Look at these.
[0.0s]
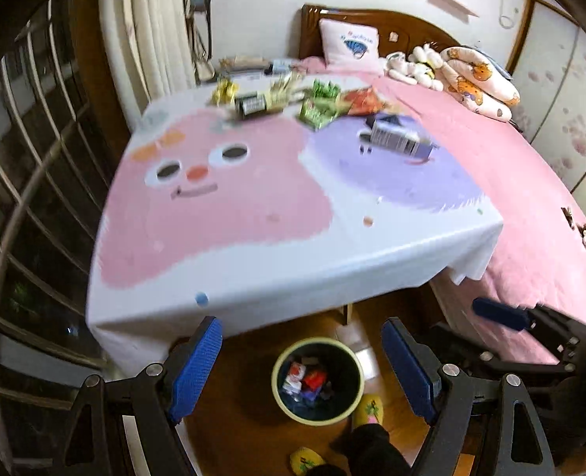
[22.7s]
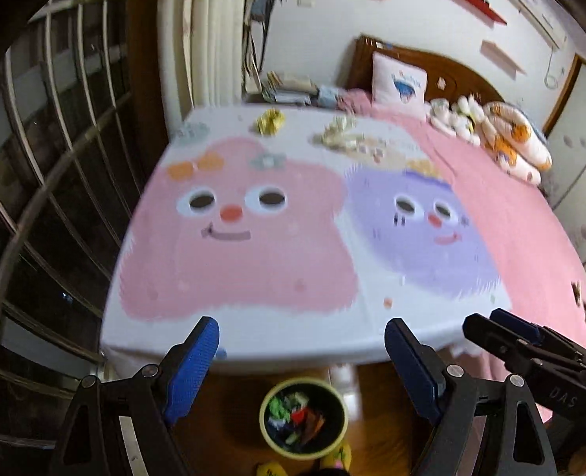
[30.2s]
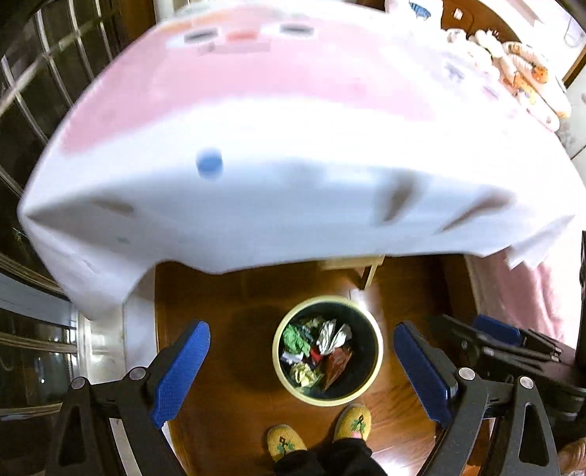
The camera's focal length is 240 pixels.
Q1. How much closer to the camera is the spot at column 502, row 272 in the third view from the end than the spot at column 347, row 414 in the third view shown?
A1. 140 mm

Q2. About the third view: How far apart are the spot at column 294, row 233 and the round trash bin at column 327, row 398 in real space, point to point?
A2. approximately 445 mm

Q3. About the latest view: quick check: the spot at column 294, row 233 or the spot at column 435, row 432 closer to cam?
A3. the spot at column 294, row 233

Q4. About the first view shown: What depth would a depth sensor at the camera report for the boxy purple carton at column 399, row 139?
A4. approximately 388 mm

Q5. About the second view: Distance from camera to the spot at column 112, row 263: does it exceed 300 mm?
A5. yes

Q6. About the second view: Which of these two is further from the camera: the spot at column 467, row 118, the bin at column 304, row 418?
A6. the spot at column 467, row 118

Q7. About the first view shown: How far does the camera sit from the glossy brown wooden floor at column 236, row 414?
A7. approximately 664 mm

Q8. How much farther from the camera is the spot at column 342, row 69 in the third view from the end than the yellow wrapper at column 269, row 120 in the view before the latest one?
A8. 614 mm

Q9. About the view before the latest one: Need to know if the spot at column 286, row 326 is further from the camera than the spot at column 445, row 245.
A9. no

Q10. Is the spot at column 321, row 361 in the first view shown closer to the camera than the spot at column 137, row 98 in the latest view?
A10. no

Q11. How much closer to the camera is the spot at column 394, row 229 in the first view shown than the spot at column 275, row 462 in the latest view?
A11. 217 mm

